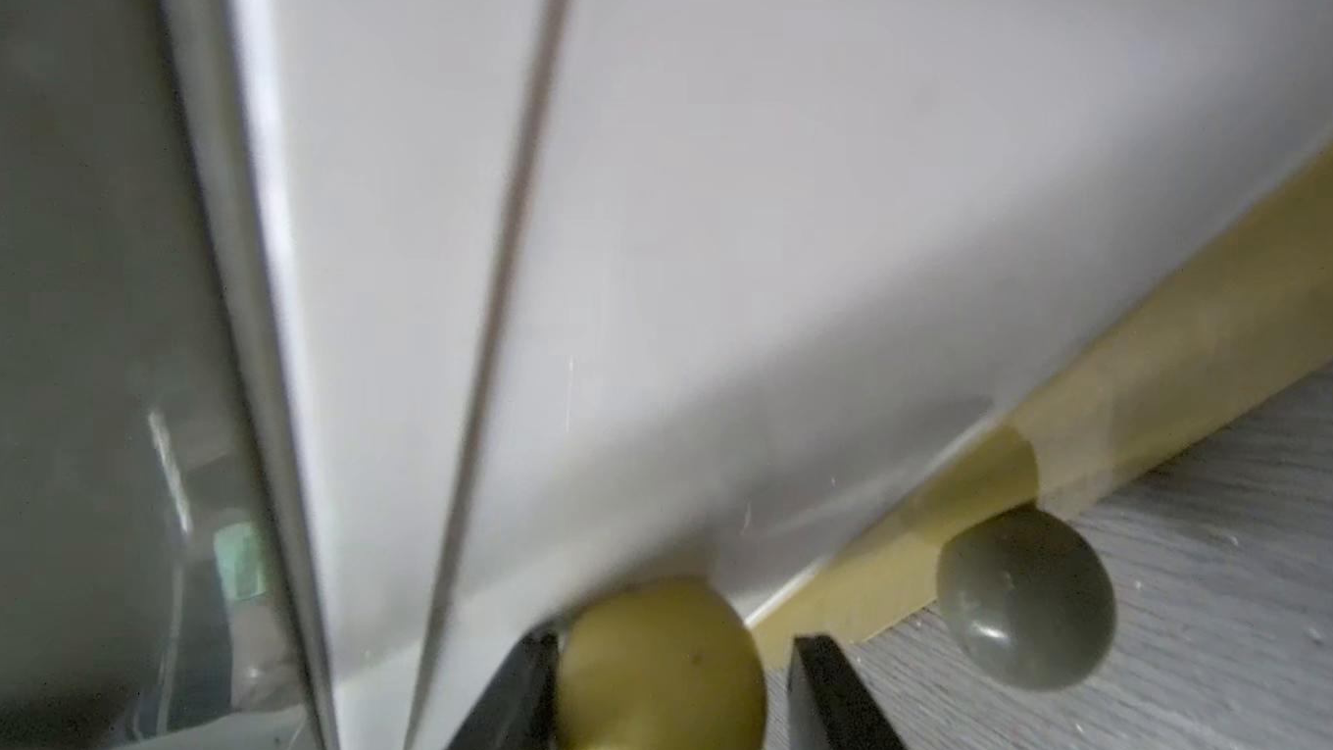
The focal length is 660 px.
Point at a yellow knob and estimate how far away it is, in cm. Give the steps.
Position in the image: (658, 666)
Edge pixels: (556, 714), (765, 705)
Span in pixels = sqrt((765 - 556)**2 + (714 - 705)**2) = 209 px
Physical span ~ 2.6 cm
Distance = focal length * physical span / span in pixels = 660 * 2.6 / 209 = 8.2 cm
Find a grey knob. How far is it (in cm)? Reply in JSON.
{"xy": [1024, 588], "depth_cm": 10.7}
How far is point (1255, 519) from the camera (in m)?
0.116
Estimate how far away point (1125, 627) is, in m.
0.135
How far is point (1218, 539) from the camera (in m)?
0.121
